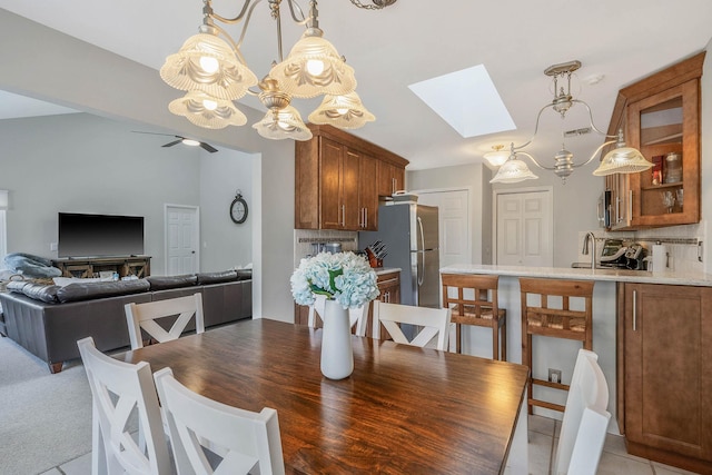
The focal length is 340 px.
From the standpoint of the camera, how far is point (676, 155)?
232 centimetres

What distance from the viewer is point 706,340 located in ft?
5.90

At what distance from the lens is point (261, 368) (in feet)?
4.43

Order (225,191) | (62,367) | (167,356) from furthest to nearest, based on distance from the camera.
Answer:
1. (225,191)
2. (62,367)
3. (167,356)

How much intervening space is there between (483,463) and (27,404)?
338 centimetres

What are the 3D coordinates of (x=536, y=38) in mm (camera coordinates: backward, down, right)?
(-1977, -1142, 1037)

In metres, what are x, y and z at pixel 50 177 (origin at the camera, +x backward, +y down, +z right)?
(-6.40, -1.12, -5.67)

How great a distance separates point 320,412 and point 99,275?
7.46 meters

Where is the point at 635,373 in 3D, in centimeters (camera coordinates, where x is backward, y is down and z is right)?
(-198, 78, 161)

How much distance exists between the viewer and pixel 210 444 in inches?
35.9

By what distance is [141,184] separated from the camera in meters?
7.60

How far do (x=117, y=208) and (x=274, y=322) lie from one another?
6.94 m

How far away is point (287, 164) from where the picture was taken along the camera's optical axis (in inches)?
138

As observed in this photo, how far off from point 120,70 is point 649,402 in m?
3.73

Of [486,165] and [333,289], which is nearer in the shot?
[333,289]

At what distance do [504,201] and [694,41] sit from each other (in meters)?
4.01

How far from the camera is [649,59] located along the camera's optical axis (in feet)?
7.14

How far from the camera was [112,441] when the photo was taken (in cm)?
117

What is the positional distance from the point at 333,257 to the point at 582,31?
6.29 feet

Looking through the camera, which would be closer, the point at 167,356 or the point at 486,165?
the point at 167,356

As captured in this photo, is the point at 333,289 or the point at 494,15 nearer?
the point at 333,289

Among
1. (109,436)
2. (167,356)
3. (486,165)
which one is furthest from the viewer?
(486,165)

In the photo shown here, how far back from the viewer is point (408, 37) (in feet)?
6.42
